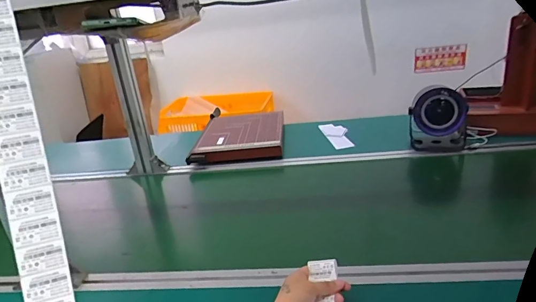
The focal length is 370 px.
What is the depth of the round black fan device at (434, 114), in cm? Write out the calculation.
Endpoints: (438, 84), (438, 152)
True size ≈ 18.3 cm
Size in pixels = 152 - 84 = 68 px
Depth = focal length × true size / size in pixels = 370 × 18.3 / 68 = 99.6 cm
